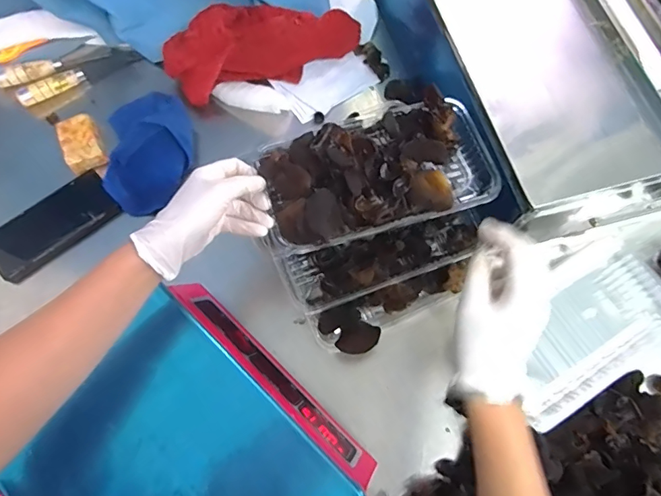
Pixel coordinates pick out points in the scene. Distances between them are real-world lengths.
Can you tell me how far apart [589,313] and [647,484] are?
0.183 metres

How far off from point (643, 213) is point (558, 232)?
4.41 inches

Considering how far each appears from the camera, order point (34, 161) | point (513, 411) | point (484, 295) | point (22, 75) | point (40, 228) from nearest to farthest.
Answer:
point (484, 295) < point (513, 411) < point (40, 228) < point (22, 75) < point (34, 161)

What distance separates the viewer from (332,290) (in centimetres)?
50.7

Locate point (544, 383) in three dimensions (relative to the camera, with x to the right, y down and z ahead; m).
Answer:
(0.241, 0.153, 0.516)

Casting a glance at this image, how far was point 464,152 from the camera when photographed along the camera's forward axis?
497mm

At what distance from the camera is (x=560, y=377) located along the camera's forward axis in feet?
1.687

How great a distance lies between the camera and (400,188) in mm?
447

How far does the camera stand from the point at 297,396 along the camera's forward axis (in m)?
0.501

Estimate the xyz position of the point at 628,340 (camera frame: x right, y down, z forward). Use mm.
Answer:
(345, 107, 527)

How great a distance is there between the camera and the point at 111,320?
373 millimetres

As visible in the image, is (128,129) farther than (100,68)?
No

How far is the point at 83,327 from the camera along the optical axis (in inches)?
14.07

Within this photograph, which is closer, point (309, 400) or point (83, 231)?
point (309, 400)

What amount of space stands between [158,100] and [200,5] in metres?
0.179

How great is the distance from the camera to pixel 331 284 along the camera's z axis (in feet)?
1.658

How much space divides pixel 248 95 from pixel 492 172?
1.248ft

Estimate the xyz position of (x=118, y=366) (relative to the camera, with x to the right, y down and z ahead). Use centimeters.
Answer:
(-22.8, 12.7, 49.2)

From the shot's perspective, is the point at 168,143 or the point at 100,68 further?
the point at 100,68

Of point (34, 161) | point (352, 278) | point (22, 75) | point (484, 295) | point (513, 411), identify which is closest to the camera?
point (484, 295)

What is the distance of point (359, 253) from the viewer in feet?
1.608

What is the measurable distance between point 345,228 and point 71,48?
1.940 feet

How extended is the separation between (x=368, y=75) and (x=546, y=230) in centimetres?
34.4
